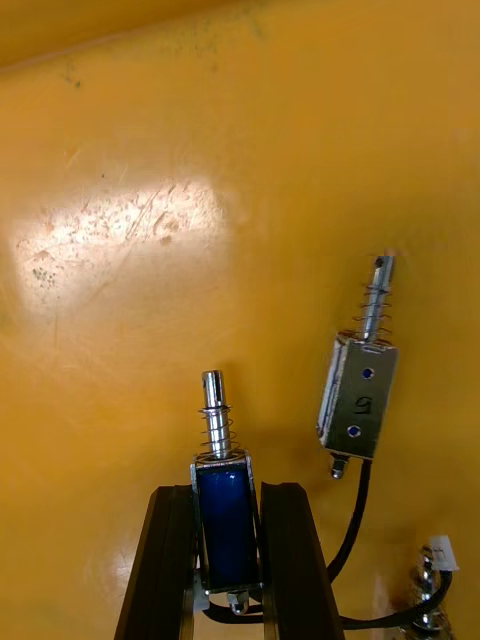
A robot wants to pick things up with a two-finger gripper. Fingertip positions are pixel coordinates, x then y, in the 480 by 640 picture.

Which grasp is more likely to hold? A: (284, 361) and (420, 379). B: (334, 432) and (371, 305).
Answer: A

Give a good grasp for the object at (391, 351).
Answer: [[286, 358], [419, 382]]

